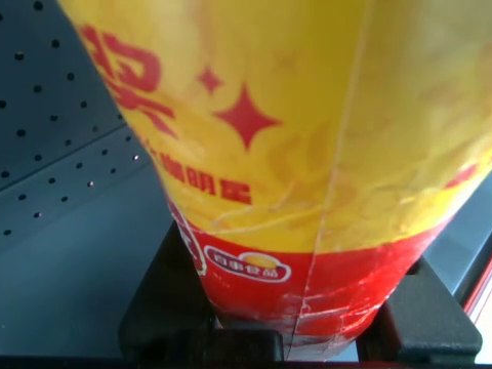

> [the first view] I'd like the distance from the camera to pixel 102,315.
about 23.4 centimeters
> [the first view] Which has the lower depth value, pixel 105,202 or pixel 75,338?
pixel 75,338
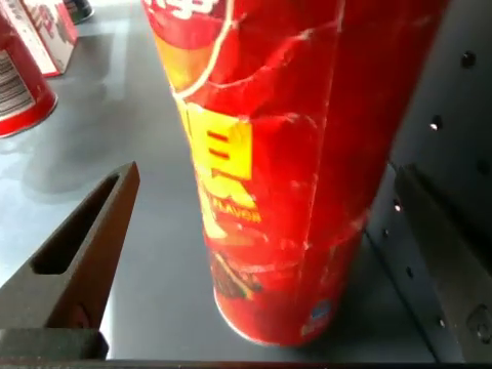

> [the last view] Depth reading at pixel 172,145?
about 27.0 centimeters
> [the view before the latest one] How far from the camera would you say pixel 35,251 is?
about 25.8 centimeters
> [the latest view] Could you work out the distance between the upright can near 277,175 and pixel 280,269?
about 4.2 centimeters
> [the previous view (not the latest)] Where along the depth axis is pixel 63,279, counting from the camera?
about 24.8 centimeters
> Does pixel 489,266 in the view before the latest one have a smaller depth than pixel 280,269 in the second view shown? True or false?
false
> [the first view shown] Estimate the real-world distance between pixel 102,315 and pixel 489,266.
about 30.0 centimeters
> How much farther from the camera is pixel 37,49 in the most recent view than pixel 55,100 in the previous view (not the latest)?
9.2 centimeters
